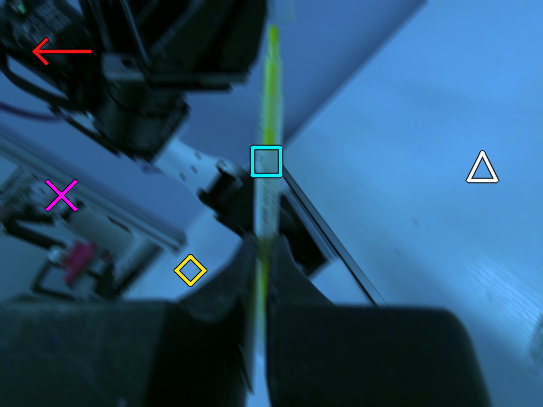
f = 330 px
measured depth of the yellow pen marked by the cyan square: 13.0 cm.
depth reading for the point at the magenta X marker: 82.9 cm.
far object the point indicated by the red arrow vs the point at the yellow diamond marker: The point at the yellow diamond marker.
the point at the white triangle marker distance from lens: 36.1 cm.
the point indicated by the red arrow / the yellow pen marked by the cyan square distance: 19.7 cm.
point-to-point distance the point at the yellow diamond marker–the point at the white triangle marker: 54.8 cm.
